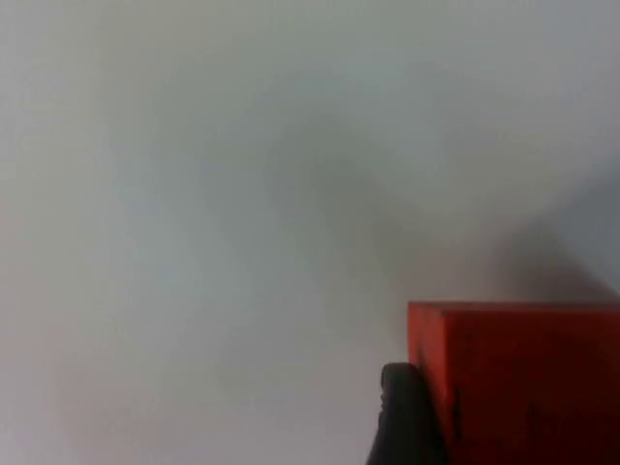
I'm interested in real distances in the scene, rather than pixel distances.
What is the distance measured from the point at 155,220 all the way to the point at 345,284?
2.25 inches

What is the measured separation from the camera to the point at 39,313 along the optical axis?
6.92 inches

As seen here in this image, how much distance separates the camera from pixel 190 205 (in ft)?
0.541

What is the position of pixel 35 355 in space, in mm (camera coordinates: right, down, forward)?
(-82, 33, 176)

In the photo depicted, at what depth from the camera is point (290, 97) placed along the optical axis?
6.24 inches

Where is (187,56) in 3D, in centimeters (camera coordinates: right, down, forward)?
(-3.5, -5.2, 16.7)

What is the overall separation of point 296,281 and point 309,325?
0.012 metres

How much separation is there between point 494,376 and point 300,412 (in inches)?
2.96

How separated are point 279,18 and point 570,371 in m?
0.116

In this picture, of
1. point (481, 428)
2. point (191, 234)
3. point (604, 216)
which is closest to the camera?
point (481, 428)

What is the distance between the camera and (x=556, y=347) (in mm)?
90

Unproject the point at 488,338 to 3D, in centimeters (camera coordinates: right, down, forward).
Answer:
(2.7, 1.5, 9.1)

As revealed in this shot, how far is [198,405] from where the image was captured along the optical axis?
0.531ft

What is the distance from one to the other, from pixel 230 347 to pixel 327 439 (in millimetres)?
35

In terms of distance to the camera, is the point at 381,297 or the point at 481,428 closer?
the point at 481,428

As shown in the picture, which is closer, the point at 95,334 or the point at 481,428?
the point at 481,428

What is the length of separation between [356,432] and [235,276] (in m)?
0.051

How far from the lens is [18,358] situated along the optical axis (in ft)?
0.580

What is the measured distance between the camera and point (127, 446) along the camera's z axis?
167mm

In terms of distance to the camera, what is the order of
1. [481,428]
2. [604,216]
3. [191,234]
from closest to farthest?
[481,428] < [604,216] < [191,234]

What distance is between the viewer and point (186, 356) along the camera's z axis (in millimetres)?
163

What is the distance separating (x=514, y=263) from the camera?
142 millimetres

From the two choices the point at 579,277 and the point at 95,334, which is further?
the point at 95,334
